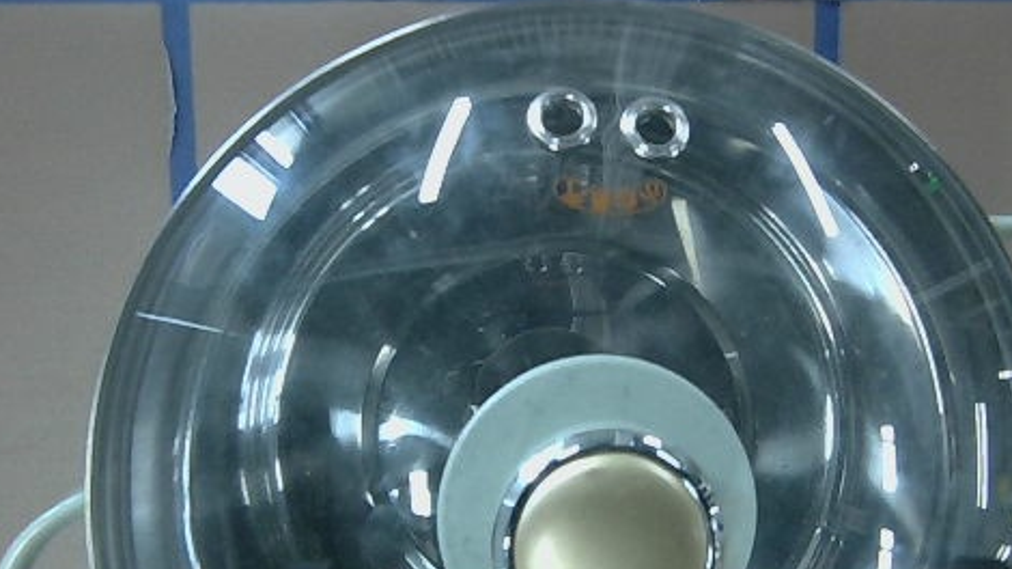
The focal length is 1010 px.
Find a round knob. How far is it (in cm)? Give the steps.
Location: (610, 533)
Edge pixels: (513, 550), (709, 550)
Span in the image = 709 - 513 = 196 px
Physical span ≈ 3.7 cm
Distance from the camera = focal length × physical span / span in the image = 1010 × 3.7 / 196 = 19.1 cm
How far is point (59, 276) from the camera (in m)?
0.368
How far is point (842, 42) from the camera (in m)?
0.382
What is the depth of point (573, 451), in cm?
18.9
